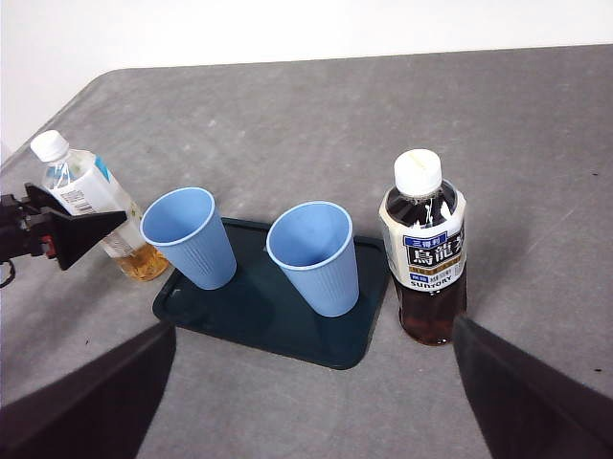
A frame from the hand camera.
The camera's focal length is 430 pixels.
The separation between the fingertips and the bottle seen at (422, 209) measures 19 cm.
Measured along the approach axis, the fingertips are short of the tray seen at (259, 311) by 31 cm.
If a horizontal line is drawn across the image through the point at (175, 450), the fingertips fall above it.
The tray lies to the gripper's left.
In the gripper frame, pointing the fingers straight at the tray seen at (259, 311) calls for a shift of 6 cm to the left and 19 cm down.
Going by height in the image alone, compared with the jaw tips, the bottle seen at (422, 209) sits higher.
